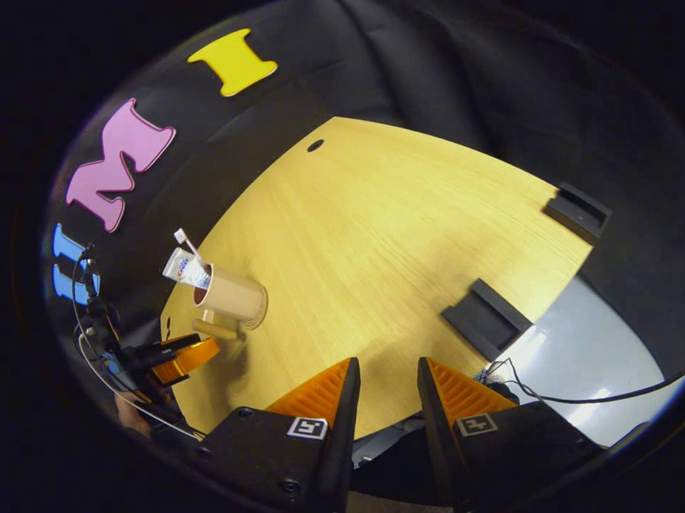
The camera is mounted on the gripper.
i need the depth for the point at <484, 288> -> 17.6 cm
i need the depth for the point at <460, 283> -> 21.1 cm
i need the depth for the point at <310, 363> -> 27.2 cm
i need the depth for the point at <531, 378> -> 56.7 cm
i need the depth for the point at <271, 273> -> 39.7 cm
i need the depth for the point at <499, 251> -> 19.8 cm
